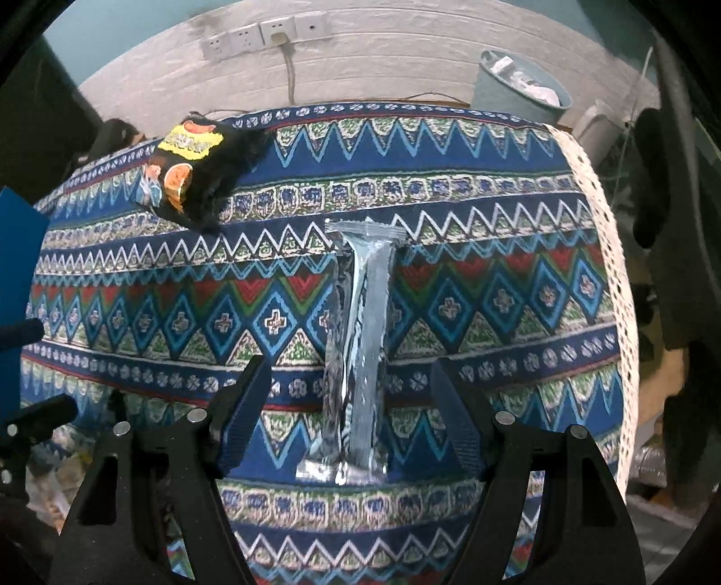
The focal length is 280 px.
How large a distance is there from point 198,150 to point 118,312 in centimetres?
14.6

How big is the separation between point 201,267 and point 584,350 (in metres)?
0.270

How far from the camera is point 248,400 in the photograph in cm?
8.9

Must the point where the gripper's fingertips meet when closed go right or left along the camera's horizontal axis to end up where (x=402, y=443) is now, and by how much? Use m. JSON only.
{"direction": "right", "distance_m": 0.030}

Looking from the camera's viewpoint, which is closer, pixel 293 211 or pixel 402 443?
pixel 402 443

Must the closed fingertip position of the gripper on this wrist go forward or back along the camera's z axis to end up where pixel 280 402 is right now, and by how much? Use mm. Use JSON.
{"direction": "forward", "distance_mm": 24}

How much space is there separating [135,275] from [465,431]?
0.246 metres

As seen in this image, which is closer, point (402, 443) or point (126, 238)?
point (402, 443)

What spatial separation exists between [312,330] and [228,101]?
839 millimetres

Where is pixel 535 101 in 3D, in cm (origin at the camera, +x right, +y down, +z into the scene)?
(36.7, -37.6, 35.7)

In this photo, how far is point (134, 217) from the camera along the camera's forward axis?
0.193m

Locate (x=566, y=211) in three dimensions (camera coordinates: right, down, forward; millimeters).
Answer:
(157, -58, 149)

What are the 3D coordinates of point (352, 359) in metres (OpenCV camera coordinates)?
(0.002, 0.033, 0.133)

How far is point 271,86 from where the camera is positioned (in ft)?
2.009

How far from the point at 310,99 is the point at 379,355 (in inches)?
31.97

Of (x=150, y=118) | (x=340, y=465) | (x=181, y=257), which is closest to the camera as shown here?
(x=340, y=465)

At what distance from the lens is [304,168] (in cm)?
18.8

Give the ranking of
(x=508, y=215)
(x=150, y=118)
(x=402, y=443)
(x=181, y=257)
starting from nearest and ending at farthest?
(x=402, y=443), (x=508, y=215), (x=181, y=257), (x=150, y=118)

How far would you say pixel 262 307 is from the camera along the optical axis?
0.564 ft

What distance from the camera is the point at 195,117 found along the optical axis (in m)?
0.167

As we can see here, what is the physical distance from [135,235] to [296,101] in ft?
2.323

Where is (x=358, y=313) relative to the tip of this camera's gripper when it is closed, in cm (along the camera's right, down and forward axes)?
(0.4, -2.6, 1.0)

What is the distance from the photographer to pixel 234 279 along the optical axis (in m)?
0.178

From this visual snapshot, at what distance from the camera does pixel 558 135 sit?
6.74 inches

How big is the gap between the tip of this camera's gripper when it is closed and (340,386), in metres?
0.011

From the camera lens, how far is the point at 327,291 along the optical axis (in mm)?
173

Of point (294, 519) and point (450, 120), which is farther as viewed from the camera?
point (450, 120)
